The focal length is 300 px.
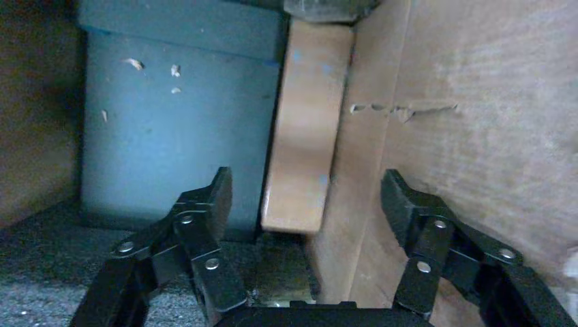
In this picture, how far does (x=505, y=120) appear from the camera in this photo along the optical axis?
11.1cm
